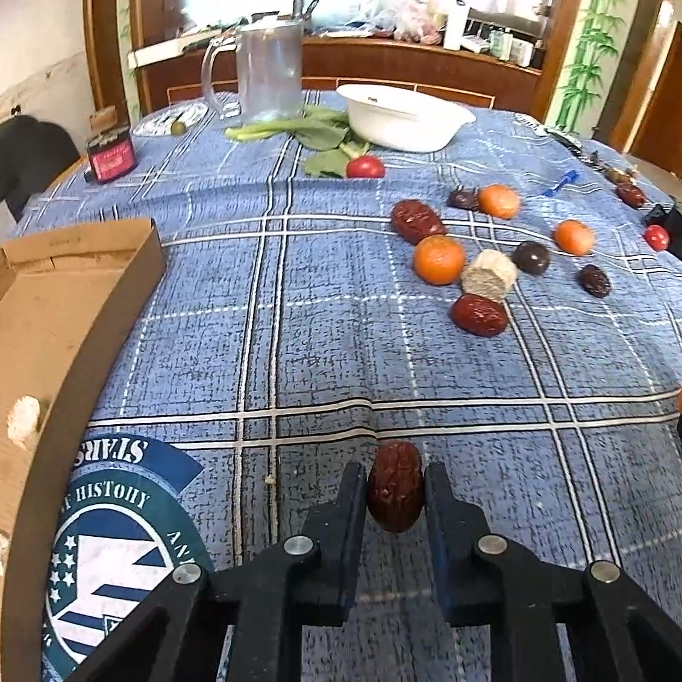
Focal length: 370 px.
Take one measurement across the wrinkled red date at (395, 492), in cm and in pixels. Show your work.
Actual span: about 3.1 cm
Edge pixels: (395, 440), (395, 533)
Span in the image = 533 - 440 = 93 px
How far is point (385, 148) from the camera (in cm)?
34.1
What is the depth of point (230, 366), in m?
0.176
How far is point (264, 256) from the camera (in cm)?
22.6
